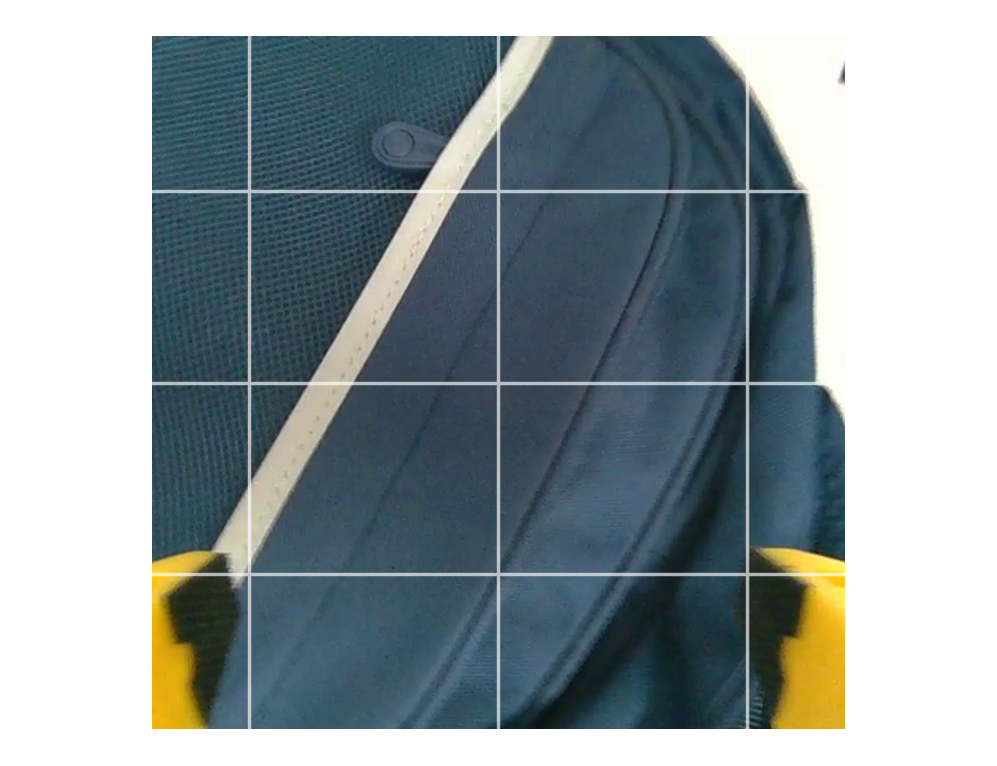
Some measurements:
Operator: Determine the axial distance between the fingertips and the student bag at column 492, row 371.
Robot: approx. 0.069 meters
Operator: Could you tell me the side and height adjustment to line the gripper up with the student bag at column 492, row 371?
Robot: right by 0.002 meters, up by 0.001 meters
